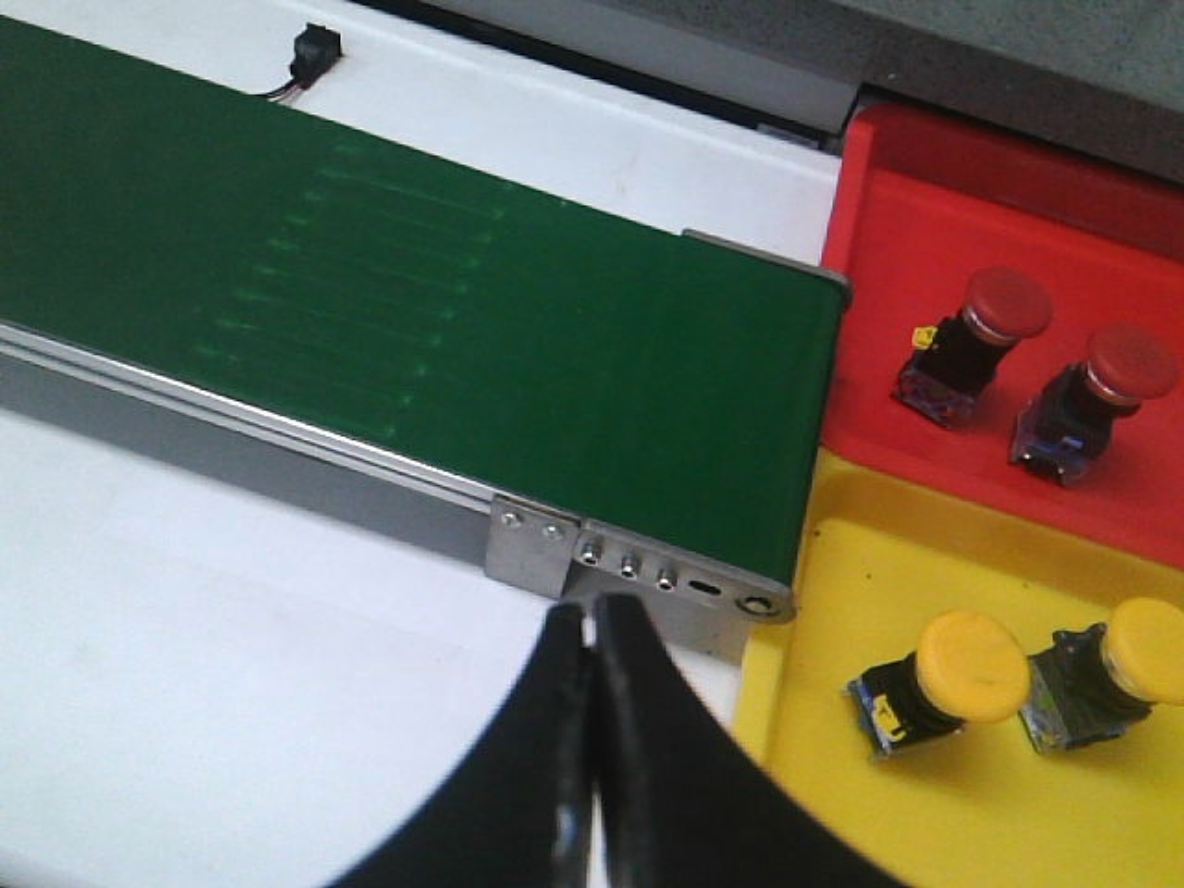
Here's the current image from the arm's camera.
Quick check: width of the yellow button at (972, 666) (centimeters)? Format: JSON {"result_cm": 3.6}
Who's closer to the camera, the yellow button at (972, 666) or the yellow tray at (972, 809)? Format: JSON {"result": "yellow button"}
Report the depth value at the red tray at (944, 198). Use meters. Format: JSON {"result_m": 0.537}
